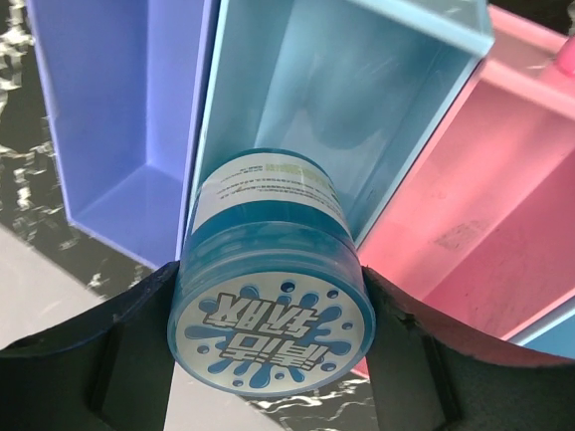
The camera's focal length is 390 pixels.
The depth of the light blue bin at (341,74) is 181mm.
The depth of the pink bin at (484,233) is 210mm.
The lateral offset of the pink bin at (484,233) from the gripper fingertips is 113mm right.
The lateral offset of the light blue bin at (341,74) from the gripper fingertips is 30mm right.
